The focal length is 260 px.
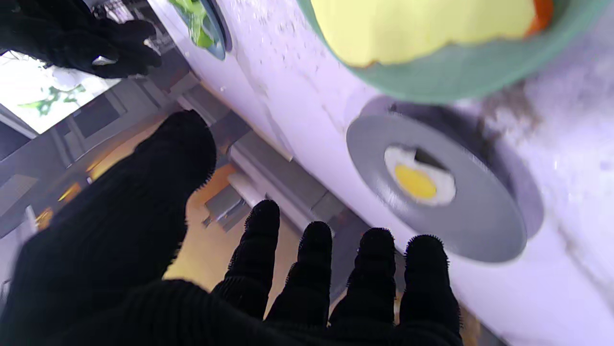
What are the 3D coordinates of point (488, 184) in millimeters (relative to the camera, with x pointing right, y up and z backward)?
(136, -3, -185)

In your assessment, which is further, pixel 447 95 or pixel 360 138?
pixel 360 138

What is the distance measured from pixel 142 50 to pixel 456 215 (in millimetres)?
293

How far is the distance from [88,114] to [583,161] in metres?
1.217

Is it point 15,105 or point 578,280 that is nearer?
point 578,280

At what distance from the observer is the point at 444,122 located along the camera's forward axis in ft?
0.637

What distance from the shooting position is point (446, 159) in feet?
0.679

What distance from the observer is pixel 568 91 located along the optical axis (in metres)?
0.121

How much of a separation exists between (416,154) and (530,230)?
10.1 cm

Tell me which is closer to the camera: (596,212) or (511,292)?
(596,212)

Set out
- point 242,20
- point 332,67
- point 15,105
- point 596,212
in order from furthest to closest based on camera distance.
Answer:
point 15,105 → point 242,20 → point 332,67 → point 596,212

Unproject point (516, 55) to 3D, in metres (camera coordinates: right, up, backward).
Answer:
(0.095, 0.054, -0.112)

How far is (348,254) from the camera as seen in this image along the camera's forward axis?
51.6 centimetres

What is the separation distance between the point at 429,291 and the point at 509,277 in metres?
0.235

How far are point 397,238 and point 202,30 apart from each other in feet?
1.615

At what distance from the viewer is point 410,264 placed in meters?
0.114

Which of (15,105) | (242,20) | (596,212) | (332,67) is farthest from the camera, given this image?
(15,105)

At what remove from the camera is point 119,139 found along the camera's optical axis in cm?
86.6

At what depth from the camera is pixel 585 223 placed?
158 millimetres

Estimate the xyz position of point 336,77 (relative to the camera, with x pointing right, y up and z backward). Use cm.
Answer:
(4.2, 10.7, -27.7)

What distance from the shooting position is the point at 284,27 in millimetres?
291

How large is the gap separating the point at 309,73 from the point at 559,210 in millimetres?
262

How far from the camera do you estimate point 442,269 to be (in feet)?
0.356
